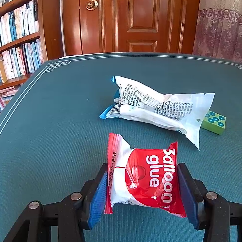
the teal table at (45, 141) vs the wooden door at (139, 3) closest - The teal table.
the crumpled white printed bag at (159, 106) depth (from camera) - 17.0 centimeters.
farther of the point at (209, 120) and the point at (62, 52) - The point at (62, 52).
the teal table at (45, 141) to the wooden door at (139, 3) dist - 90.3 centimeters.
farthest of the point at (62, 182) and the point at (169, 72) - The point at (169, 72).
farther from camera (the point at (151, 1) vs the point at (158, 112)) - The point at (151, 1).
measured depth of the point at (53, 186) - 14.4 centimeters.
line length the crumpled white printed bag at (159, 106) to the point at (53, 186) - 15.1 centimeters.
